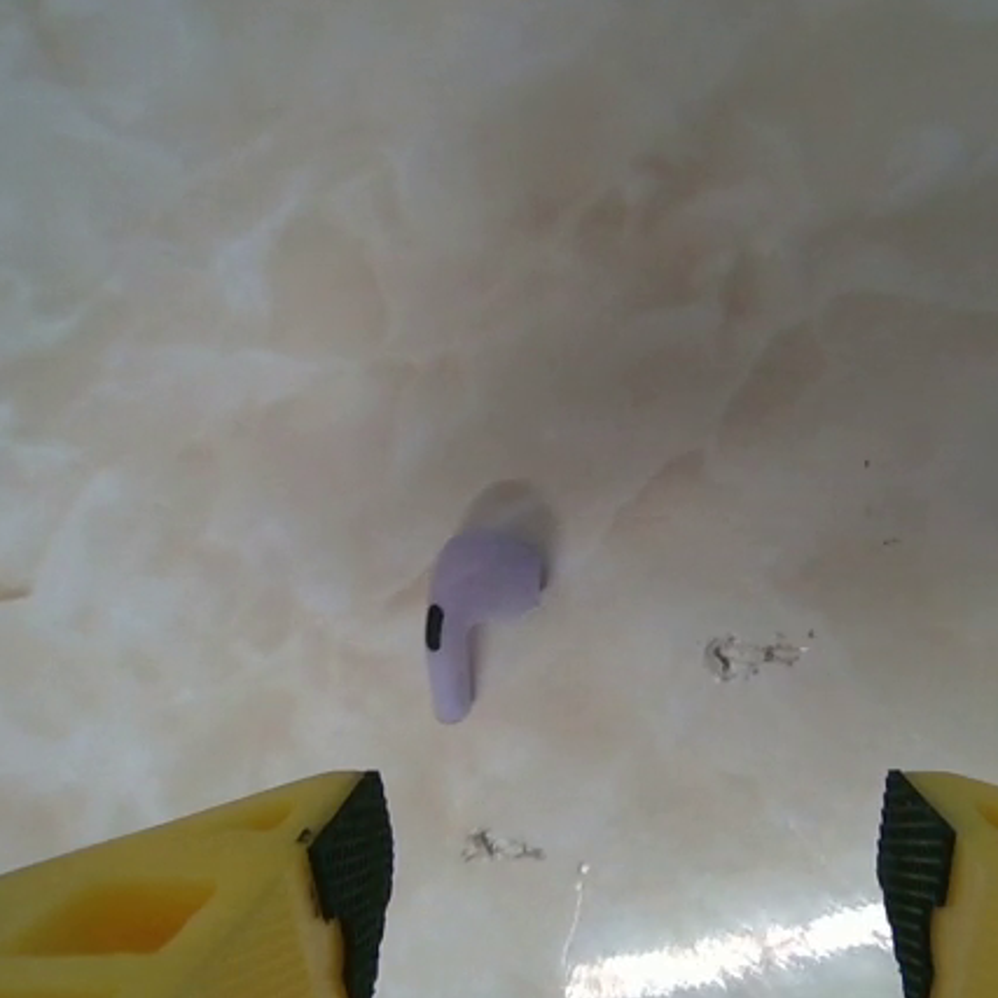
<question>In this image, how far are the gripper's fingertips from the tiny lilac plastic stemmed earbud?
(1) 5 centimeters (2) 1 centimeter (3) 10 centimeters (4) 3 centimeters</question>
<answer>(1)</answer>
